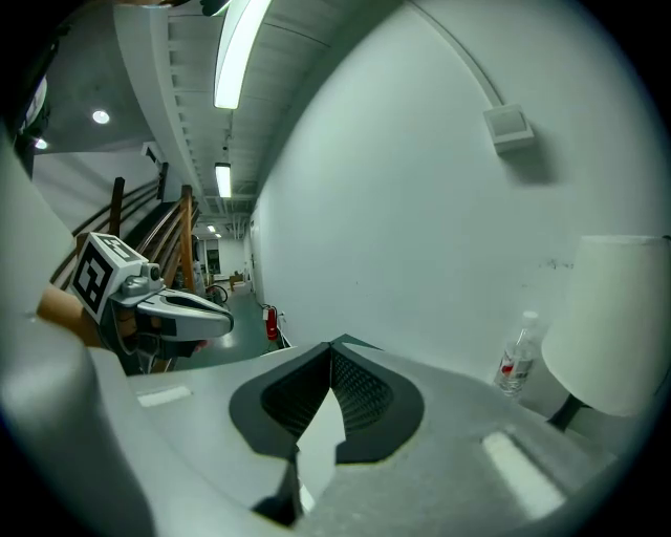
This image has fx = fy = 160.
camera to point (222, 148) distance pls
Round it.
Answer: 61 inches
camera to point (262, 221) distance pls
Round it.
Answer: 88 inches
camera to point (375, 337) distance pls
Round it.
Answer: 22 inches
